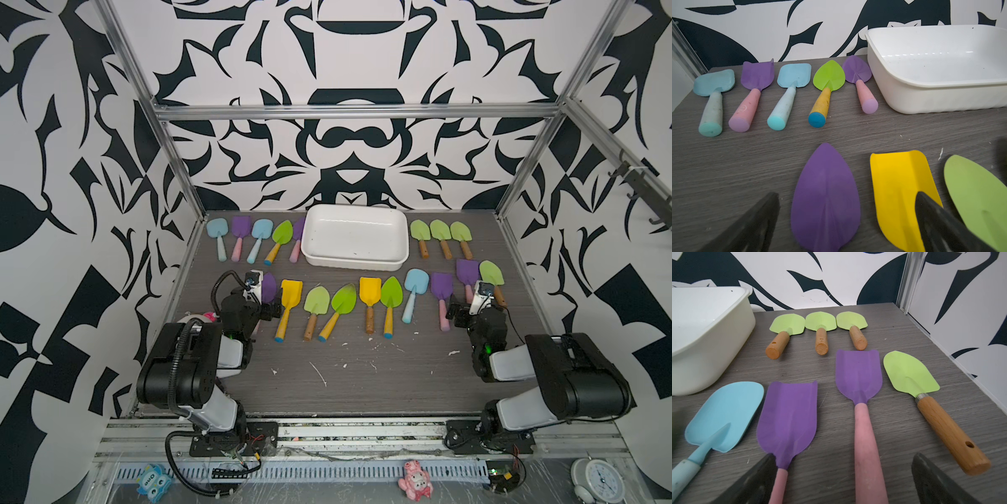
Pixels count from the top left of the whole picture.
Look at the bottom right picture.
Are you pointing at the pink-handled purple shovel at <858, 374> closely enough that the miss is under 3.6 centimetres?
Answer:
yep
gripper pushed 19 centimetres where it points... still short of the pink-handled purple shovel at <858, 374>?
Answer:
nope
